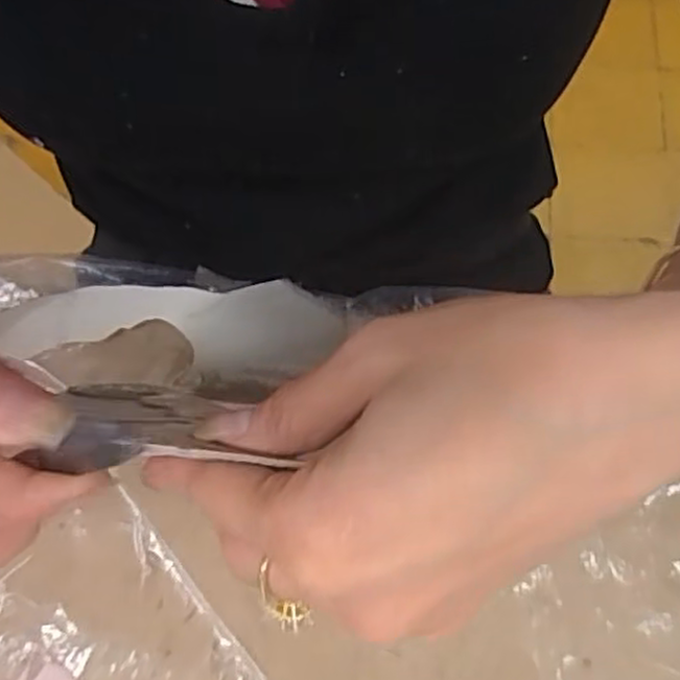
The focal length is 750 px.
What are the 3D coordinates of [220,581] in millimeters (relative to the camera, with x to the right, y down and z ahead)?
(-49, 99, 318)

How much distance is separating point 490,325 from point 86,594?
0.234m

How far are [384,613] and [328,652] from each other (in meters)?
0.159

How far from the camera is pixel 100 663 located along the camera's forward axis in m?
0.308

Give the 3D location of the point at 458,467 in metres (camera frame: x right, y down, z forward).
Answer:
(0.023, 0.025, 0.148)

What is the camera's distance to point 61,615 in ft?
1.036

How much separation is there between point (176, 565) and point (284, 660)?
0.059 m

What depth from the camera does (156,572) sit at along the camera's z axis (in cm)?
32.2

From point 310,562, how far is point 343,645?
0.559ft

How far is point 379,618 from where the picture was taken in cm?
16.0

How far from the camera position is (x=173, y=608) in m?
0.316

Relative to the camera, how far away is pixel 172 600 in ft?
1.042

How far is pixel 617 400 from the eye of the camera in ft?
0.491

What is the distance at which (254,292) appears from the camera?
0.367 m

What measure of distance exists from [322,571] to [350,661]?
16.9 cm

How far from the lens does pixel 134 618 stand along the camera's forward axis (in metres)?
0.315

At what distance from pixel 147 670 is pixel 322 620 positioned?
0.231ft

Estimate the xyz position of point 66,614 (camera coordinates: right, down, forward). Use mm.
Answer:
(-110, 111, 316)
